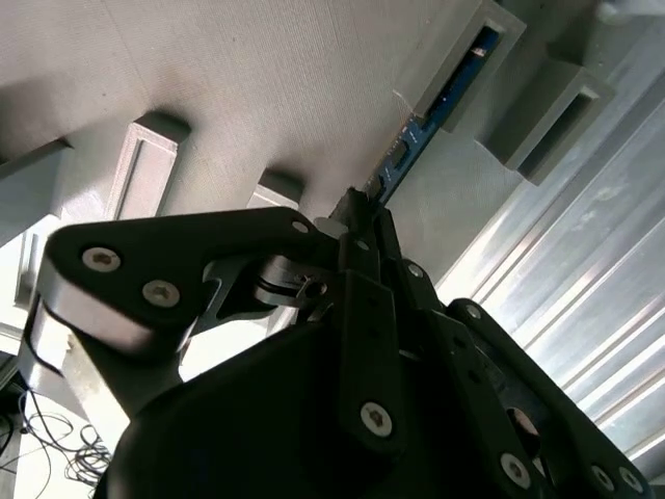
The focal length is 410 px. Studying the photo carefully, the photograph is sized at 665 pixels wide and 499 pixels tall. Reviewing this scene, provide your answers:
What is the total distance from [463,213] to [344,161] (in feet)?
0.178

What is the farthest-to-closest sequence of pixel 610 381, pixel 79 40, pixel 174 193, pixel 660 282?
pixel 610 381 → pixel 660 282 → pixel 174 193 → pixel 79 40

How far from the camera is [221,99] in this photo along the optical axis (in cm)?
14.6

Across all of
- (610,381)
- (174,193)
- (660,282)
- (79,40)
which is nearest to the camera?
(79,40)

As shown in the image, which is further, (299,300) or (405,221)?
(405,221)

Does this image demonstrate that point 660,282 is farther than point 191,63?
Yes

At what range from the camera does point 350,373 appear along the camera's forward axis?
2.86 inches

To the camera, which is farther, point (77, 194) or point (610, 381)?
point (610, 381)

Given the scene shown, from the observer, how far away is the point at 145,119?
0.145 meters

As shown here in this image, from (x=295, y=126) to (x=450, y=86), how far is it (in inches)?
2.21

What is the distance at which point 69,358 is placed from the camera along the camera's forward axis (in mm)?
76

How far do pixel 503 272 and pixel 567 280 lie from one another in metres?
0.031

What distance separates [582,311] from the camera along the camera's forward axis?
0.657ft

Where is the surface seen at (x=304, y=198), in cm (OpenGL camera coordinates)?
(-1.1, 1.9, -16.5)

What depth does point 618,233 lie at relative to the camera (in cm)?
17.8

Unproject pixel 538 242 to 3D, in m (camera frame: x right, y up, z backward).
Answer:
(0.092, 0.002, -0.181)

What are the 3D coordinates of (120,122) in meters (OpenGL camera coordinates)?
(-0.078, 0.046, -0.151)

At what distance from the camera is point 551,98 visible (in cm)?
12.5

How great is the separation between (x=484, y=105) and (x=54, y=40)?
0.149 m

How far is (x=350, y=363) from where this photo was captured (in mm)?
75

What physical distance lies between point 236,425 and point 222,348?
16.7 cm

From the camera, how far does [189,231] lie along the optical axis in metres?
0.095

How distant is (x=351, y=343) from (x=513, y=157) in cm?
8.8
